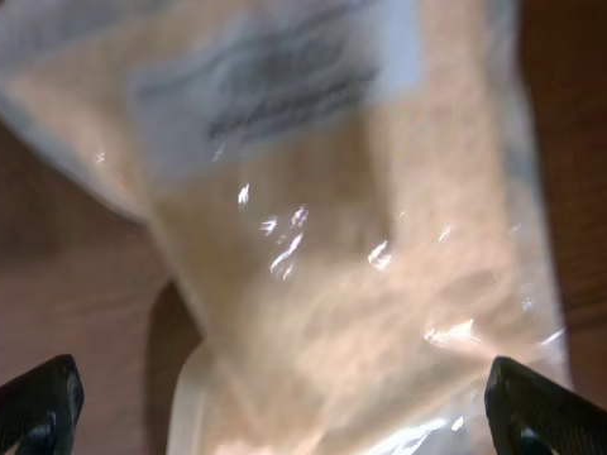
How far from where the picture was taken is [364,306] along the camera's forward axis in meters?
0.128

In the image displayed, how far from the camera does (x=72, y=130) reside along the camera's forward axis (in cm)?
9.8

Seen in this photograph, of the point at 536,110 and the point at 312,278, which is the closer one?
the point at 312,278

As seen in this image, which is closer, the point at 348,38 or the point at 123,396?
the point at 348,38

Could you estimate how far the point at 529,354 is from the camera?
0.162m

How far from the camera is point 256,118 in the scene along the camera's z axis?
0.097m

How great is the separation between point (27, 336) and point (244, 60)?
0.351ft

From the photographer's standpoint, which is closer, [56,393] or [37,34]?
[56,393]

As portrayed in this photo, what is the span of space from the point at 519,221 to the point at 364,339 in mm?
66

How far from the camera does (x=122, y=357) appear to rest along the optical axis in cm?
13.1

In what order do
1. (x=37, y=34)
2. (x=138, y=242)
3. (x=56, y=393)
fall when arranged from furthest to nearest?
(x=138, y=242) > (x=37, y=34) > (x=56, y=393)

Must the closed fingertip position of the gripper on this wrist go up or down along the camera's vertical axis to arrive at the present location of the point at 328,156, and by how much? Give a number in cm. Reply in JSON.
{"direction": "up", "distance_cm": 5.3}

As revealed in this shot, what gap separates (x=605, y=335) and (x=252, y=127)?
17.4 cm

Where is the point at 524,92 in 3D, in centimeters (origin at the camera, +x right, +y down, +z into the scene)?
(7.9, -4.8, 15.0)

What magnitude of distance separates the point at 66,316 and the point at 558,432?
13.0 centimetres

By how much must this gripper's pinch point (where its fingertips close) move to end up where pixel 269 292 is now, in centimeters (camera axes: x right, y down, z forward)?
(-0.4, -1.7, 1.5)

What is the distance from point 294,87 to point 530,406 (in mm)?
84

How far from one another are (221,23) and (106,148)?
0.041 metres

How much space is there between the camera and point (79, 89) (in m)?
0.096

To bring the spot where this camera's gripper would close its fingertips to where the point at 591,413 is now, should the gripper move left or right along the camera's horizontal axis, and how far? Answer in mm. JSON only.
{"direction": "right", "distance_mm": 51}

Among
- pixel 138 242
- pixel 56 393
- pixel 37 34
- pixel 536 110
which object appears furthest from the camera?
pixel 536 110

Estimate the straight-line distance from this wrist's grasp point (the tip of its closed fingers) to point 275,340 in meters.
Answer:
0.018

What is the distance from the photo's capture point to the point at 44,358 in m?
0.126

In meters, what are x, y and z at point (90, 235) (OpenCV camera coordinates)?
(-0.066, 0.003, 0.123)

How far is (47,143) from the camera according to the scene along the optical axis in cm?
11.0

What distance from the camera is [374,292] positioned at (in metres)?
0.128

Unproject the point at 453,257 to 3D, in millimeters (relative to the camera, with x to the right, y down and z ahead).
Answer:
(48, 10, 135)
